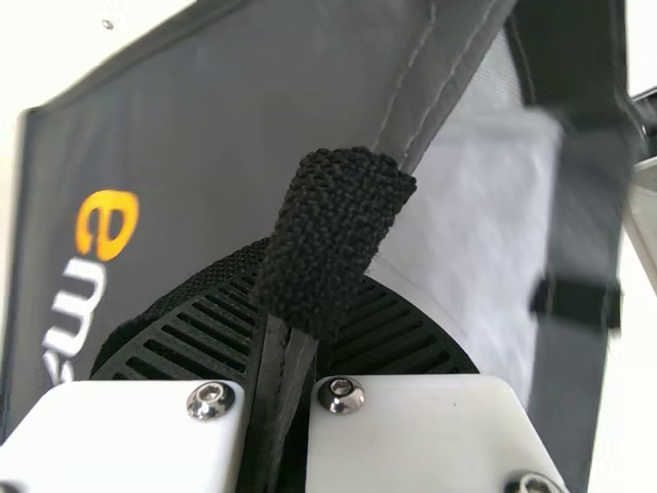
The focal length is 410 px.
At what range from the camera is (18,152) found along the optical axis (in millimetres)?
448

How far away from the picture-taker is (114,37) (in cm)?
56.2

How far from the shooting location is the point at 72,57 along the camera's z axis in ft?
1.71

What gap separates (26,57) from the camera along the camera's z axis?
0.48 m
